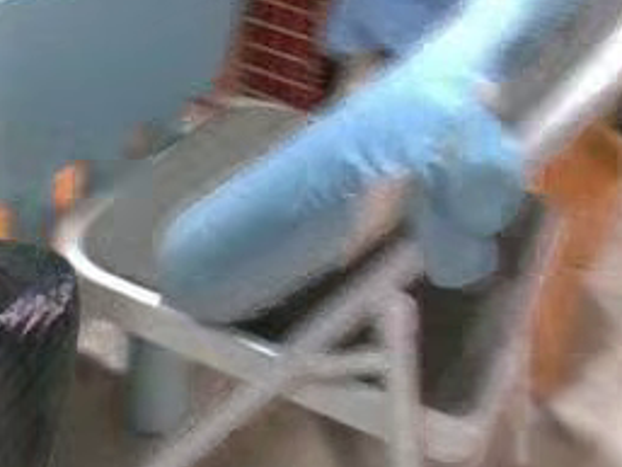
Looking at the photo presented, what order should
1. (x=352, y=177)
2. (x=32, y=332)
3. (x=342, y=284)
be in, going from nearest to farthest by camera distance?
(x=32, y=332) → (x=352, y=177) → (x=342, y=284)

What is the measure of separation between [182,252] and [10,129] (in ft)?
0.558

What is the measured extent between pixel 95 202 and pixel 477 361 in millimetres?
351

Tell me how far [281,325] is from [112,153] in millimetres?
248

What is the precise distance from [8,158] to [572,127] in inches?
16.32

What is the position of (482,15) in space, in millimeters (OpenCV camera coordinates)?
(118, -149, 670)

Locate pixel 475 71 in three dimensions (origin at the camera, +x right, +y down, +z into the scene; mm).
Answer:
(101, -99, 599)

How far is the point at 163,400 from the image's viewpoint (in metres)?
1.115

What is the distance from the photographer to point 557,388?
4.233 ft

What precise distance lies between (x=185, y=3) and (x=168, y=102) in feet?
0.312

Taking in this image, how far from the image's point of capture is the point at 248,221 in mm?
607

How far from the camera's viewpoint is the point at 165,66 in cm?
87.6

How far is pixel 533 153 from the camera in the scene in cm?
54.6

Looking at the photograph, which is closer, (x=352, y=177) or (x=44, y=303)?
(x=44, y=303)

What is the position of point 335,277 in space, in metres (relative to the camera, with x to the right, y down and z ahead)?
(0.017, 0.031, 0.682)

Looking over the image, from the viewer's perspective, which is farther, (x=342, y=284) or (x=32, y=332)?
(x=342, y=284)

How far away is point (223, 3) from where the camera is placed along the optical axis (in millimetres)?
915

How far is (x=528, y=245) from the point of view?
0.885 m

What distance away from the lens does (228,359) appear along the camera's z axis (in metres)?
0.734

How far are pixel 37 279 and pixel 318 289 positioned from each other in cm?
61.6

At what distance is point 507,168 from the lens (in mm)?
542

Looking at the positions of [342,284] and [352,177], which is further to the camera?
[342,284]

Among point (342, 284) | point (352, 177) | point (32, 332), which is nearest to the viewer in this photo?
point (32, 332)
